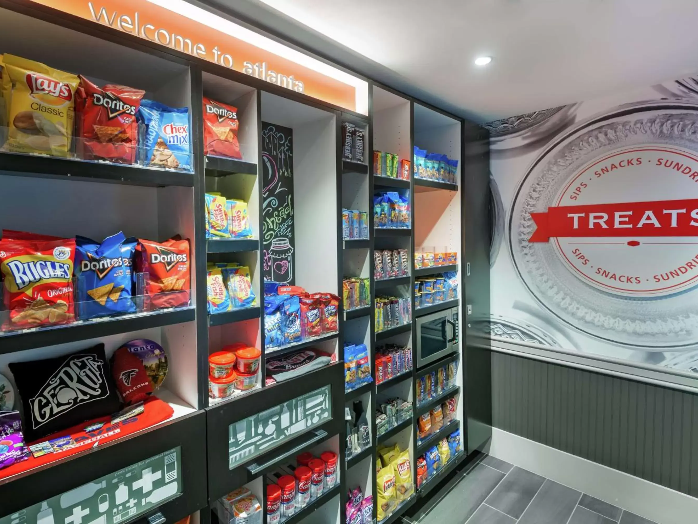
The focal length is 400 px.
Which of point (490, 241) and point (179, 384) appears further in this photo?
point (490, 241)

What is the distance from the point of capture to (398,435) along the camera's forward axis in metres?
2.61

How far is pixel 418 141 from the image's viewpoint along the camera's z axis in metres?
3.21

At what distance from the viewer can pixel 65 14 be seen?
1.08 meters

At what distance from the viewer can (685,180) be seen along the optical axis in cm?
256

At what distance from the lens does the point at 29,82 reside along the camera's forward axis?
1.00 meters

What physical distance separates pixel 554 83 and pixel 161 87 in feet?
7.46

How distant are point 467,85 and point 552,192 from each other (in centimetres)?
114

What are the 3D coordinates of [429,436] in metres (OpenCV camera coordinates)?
(0.54, 1.18, 2.72)

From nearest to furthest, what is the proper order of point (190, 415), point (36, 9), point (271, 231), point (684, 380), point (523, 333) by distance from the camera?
point (36, 9) → point (190, 415) → point (271, 231) → point (684, 380) → point (523, 333)

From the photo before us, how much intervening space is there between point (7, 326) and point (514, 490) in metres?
3.20

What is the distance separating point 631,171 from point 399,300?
5.93ft

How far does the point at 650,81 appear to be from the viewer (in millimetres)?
2565

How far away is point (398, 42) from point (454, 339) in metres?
2.00

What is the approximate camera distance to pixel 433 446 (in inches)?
110

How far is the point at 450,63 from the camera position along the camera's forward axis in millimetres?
2120

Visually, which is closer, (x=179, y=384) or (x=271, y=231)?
(x=179, y=384)

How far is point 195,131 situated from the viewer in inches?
53.5

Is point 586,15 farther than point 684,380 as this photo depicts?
No

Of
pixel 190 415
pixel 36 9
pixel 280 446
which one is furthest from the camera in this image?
pixel 280 446

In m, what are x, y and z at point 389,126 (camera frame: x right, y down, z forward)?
(0.26, -0.87, 2.56)

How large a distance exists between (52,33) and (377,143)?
186 centimetres

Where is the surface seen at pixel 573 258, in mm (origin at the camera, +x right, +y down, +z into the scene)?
(1641, -28, 2973)
